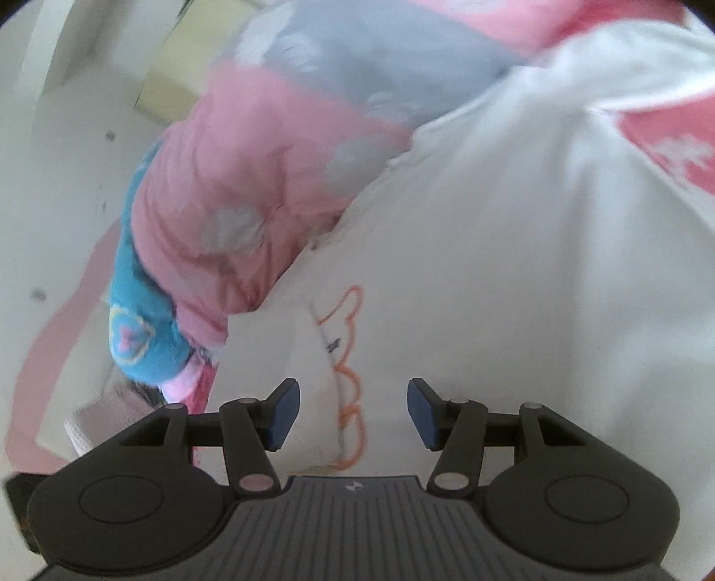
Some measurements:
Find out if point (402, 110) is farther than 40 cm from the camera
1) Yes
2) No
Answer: 2
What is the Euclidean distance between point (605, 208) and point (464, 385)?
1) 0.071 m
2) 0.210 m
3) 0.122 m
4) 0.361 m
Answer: 3
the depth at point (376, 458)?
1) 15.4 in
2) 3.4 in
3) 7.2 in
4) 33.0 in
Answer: 3
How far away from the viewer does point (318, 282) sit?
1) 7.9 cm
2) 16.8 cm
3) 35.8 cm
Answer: 3
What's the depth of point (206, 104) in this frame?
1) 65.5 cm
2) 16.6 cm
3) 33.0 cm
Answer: 3
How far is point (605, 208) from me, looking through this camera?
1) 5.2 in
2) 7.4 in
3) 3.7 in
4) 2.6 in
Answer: 1
